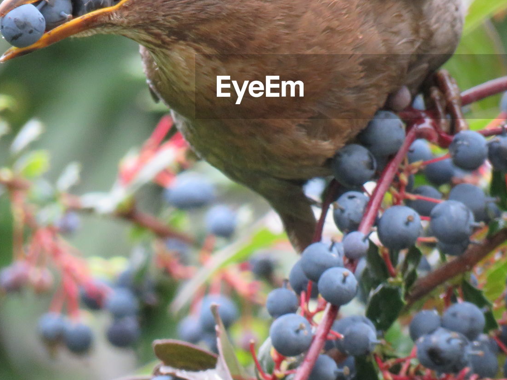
How much is the distance from the brown bird located at (266,21) to the green leaf located at (227,258)?
=> about 2.8 inches
